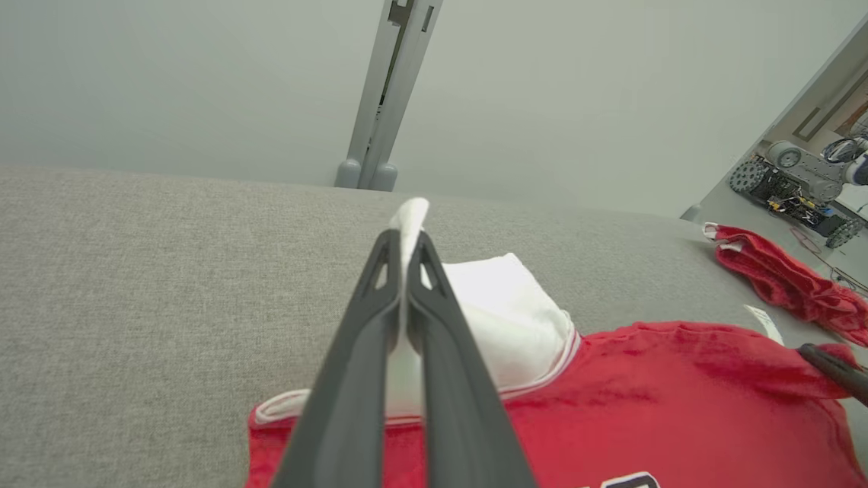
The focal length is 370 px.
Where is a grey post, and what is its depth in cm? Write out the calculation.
Location: (396, 75)
Opposite edges: (368, 66), (415, 79)
Apparent size = sqrt((415 - 368)**2 + (79 - 66)**2) = 49 px
Physical size ~ 7.6 cm
Depth = focal length * physical size / apparent size = 370 * 7.6 / 49 = 57.4 cm
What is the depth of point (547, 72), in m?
0.63
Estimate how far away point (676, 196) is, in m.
0.96
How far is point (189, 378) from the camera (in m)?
0.17
